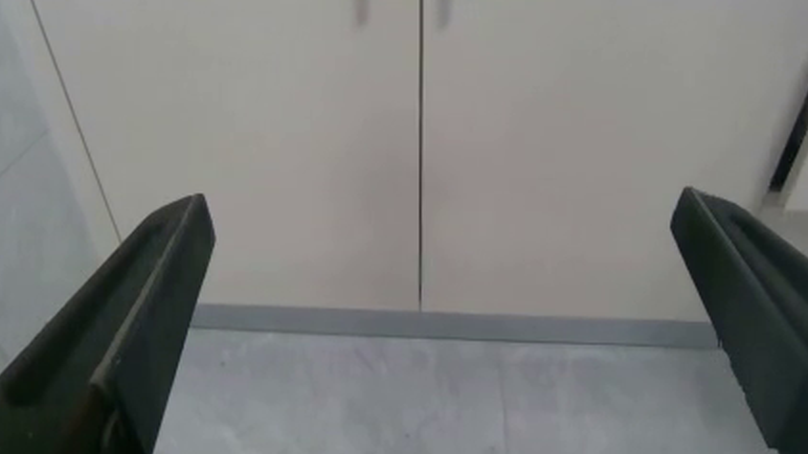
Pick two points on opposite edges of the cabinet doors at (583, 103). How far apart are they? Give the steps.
Actual size ~ 40.3 cm
Edges: (426, 103), (799, 103)
Apparent size = 799 - 426 = 373 px
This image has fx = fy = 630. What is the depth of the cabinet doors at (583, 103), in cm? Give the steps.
Distance from the camera = focal length * actual size / apparent size = 630 * 40.3 / 373 = 68.1 cm
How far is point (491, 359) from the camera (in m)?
0.973
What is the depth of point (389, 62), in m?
0.667
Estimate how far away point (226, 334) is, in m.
1.011
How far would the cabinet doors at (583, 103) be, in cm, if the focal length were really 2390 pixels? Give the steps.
Distance from the camera = focal length * actual size / apparent size = 2390 * 40.3 / 373 = 258.2 cm
